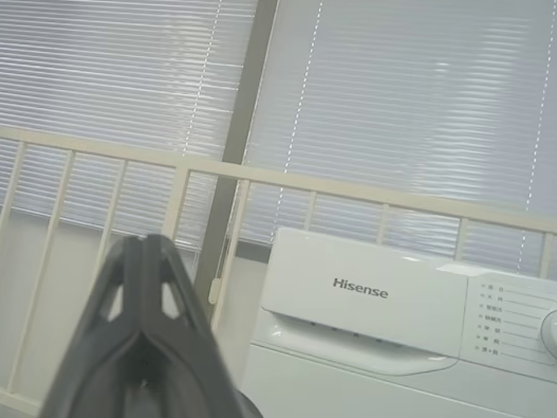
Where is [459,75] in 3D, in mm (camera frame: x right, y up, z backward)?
(457, 346, -1451)

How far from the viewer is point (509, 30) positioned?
1.460 metres

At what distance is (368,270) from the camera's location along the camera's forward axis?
0.579 m

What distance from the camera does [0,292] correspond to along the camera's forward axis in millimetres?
1465

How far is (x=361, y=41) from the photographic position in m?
1.485

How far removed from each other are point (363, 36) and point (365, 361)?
3.704ft

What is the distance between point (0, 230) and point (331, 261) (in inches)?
50.10

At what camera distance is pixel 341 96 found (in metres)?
1.467

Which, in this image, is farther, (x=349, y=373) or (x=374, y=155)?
(x=374, y=155)

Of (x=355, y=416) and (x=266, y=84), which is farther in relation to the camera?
(x=266, y=84)

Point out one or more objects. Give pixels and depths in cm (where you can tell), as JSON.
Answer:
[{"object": "machine", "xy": [430, 317], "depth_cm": 56.4}, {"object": "cream railing", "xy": [221, 174]}]

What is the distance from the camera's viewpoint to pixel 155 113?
151.5cm

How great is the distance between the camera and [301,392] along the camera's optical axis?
55.9cm

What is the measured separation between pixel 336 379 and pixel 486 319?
15.6cm

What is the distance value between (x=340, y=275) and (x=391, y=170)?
0.891m

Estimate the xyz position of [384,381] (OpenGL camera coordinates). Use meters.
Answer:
(0.103, -0.174, -0.558)

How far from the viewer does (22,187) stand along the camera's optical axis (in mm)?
1485
